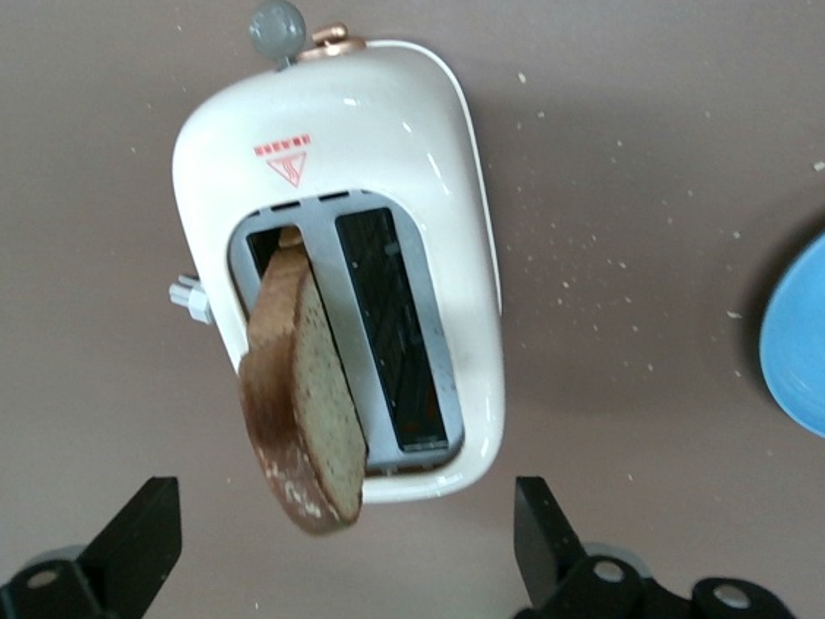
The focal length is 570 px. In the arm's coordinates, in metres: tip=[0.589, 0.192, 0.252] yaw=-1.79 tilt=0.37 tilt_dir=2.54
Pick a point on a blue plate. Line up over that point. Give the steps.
Blue plate: at (805, 332)
Spot straight below the gripper: (396, 308)
Offset right in the picture ≈ 0.269 m
Offset up in the picture ≈ -0.081 m
Picture right, in the arm's axes = (cos(yaw), sin(yaw)) = (cos(-1.79), sin(-1.79)) = (-0.217, -0.976)
Picture up, in the arm's axes = (-sin(yaw), cos(yaw)) = (0.976, -0.217)
Move = offset right × picture right + offset up × picture up = 0.269 × (-0.217, -0.976) + (-0.081) × (0.976, -0.217) = (-0.137, -0.245) m
Target = tip + move = (0.589, 0.192) + (-0.137, -0.245) = (0.452, -0.053) m
Length of the move = √((-0.137)² + (-0.245)²) = 0.281 m
Lined up to begin with (within 0.02 m)? 0.281 ≥ 0.02, so no
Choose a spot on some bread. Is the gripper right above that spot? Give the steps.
Bread: at (300, 414)
Spot straight below the gripper: (396, 308)
Offset right in the picture ≈ -0.025 m
Offset up in the picture ≈ -0.006 m
Picture right, in the arm's axes = (cos(yaw), sin(yaw)) = (cos(-1.79), sin(-1.79)) = (-0.217, -0.976)
Picture up, in the arm's axes = (-sin(yaw), cos(yaw)) = (0.976, -0.217)
Move = offset right × picture right + offset up × picture up = -0.025 × (-0.217, -0.976) + (-0.006) × (0.976, -0.217) = (0.000, 0.026) m
Target = tip + move = (0.589, 0.192) + (0.000, 0.026) = (0.589, 0.218) m
Length of the move = √(0.000² + 0.026²) = 0.026 m
Lined up (within 0.02 m)? 0.026 ≥ 0.02, so no
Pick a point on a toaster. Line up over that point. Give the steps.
Toaster: at (345, 144)
Spot straight below the gripper: (396, 308)
Offset right in the picture ≈ -0.017 m
Offset up in the picture ≈ 0.078 m
Picture right, in the arm's axes = (cos(yaw), sin(yaw)) = (cos(-1.79), sin(-1.79)) = (-0.217, -0.976)
Picture up, in the arm's axes = (-sin(yaw), cos(yaw)) = (0.976, -0.217)
Move = offset right × picture right + offset up × picture up = -0.017 × (-0.217, -0.976) + 0.078 × (0.976, -0.217) = (0.080, 0.000) m
Target = tip + move = (0.589, 0.192) + (0.080, 0.000) = (0.669, 0.192) m
Length of the move = √(0.080² + 0.000²) = 0.080 m
Lined up to begin with (within 0.02 m)? 0.080 ≥ 0.02, so no
